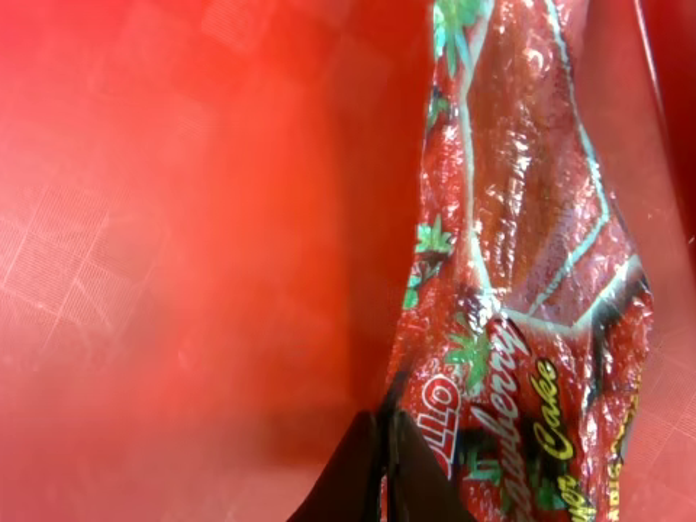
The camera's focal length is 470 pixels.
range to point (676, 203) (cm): 9.3
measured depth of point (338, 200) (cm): 9.6
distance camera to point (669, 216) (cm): 9.3
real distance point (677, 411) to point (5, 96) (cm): 15.3
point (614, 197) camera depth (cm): 9.2
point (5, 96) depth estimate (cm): 9.7
